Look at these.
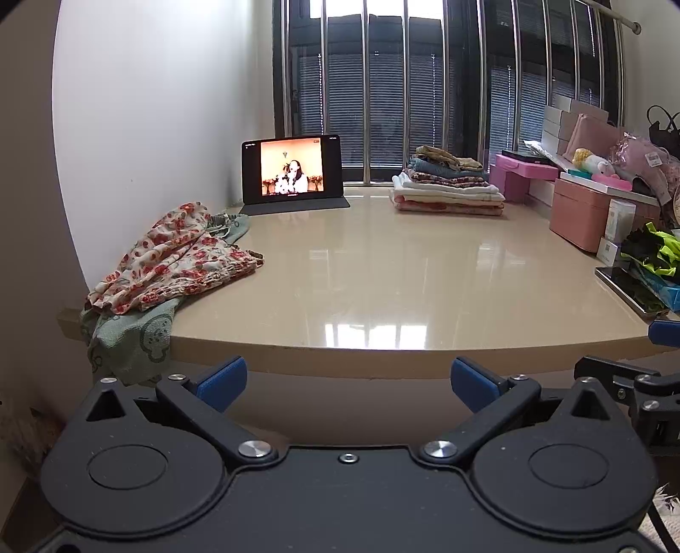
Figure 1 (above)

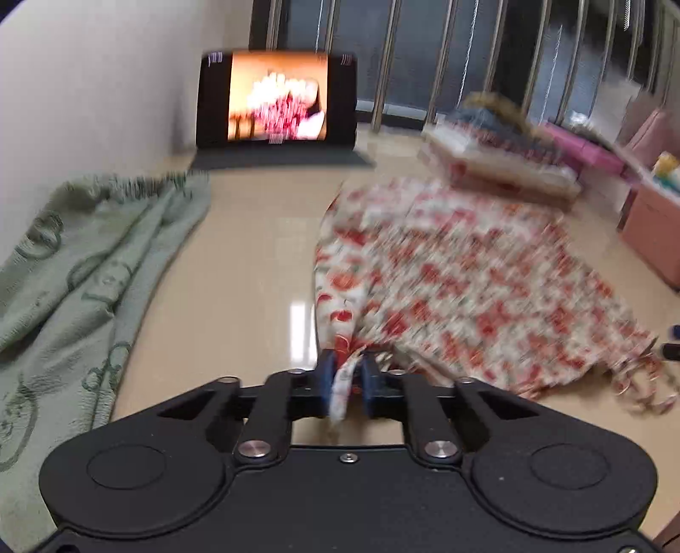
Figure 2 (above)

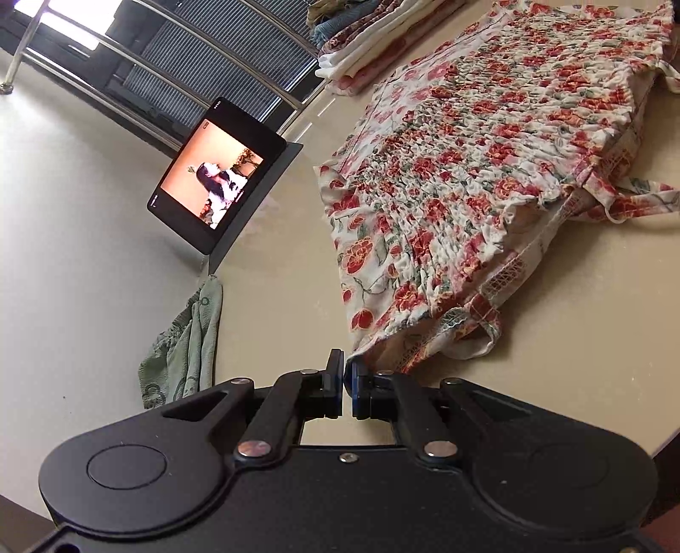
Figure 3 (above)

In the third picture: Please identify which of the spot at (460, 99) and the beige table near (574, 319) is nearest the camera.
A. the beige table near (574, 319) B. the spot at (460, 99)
A
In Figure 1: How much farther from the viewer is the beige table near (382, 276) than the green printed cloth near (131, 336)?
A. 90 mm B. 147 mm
B
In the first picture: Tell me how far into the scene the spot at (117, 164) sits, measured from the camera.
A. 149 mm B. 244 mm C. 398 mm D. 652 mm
C
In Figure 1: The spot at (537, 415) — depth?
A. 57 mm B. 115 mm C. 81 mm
C
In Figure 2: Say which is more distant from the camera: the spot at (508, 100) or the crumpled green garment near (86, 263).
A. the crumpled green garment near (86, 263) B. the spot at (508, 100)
B
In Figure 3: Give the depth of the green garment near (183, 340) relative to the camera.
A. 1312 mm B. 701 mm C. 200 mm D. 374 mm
D
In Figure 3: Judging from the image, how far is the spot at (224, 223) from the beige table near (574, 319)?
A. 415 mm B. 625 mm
B
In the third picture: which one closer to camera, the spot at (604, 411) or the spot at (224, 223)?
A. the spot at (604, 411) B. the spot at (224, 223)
A
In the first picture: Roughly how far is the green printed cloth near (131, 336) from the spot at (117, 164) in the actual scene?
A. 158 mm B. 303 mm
B
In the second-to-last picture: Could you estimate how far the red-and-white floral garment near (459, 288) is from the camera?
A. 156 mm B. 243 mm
B
